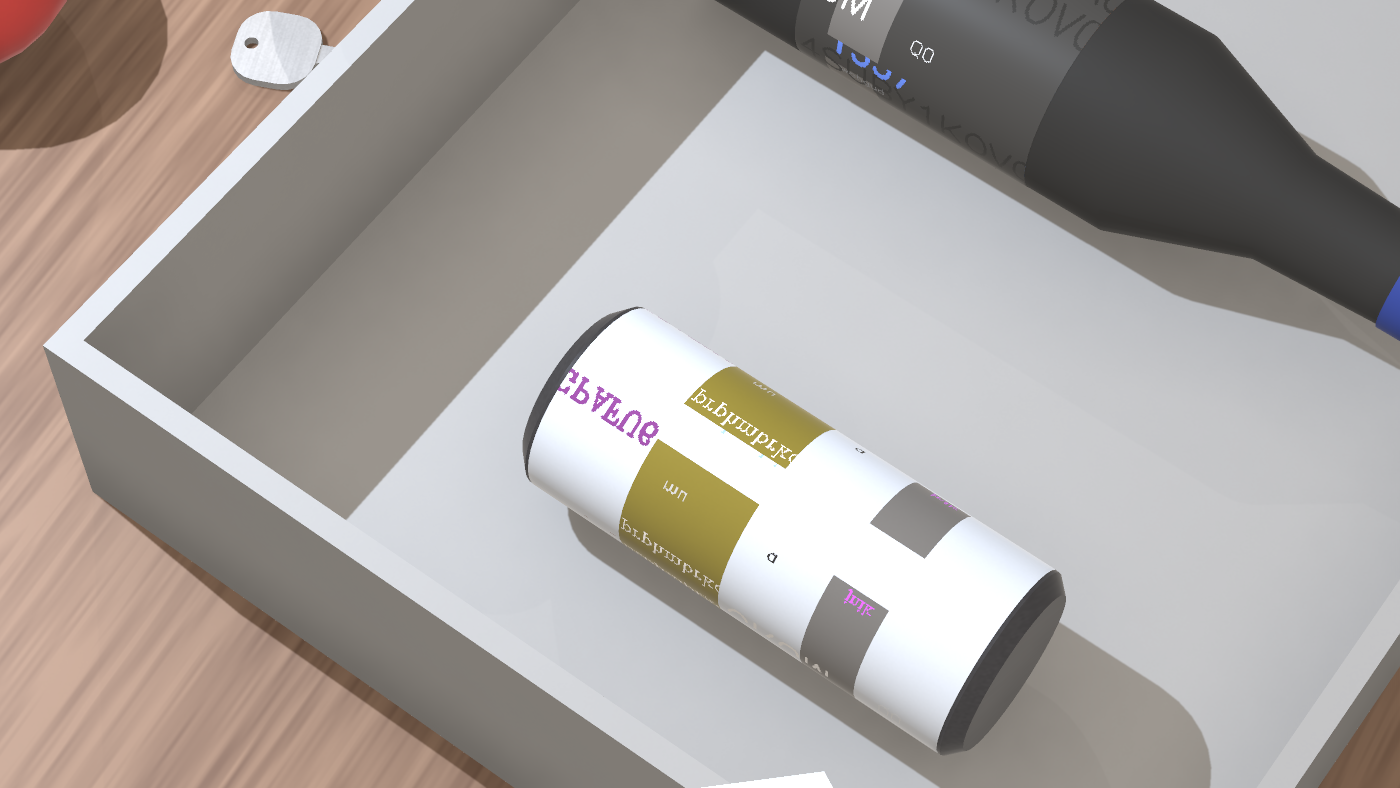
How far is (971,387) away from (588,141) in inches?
5.10

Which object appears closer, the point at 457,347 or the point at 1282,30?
the point at 457,347

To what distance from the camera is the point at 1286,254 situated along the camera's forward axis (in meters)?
0.793

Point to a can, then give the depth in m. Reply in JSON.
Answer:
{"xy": [792, 528], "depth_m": 0.733}

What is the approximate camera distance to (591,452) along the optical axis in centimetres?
75.0

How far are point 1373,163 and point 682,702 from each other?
0.253 meters

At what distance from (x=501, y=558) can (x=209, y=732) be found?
0.282ft

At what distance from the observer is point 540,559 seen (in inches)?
30.89

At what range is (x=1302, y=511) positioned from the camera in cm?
79.5

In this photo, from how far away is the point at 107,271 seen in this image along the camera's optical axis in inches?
32.64

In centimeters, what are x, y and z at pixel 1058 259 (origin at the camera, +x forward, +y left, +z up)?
(83.2, -9.8, 3.7)

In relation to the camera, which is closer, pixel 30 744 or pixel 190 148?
pixel 30 744

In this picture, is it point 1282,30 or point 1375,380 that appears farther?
point 1282,30

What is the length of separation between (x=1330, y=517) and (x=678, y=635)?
0.568 ft

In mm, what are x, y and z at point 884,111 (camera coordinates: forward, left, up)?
(855, -52, 79)

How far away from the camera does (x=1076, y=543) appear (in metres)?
0.789

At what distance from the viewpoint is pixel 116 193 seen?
0.842 meters

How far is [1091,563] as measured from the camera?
2.579 feet
